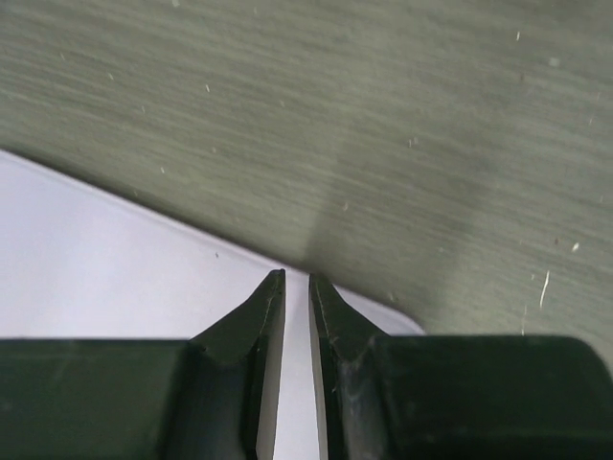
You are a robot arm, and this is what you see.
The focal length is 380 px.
Of the spot at pixel (61,90) and the spot at pixel (600,245), the one with the larger depth is the spot at pixel (61,90).
The distance from the camera to the spot at pixel (64,184) is 8.8 in.
In this photo, of the spot at pixel (272,292) and the spot at pixel (560,125), the one closer to the camera is the spot at pixel (272,292).
In camera coordinates, the spot at pixel (531,67) has a depth of 7.2 in.
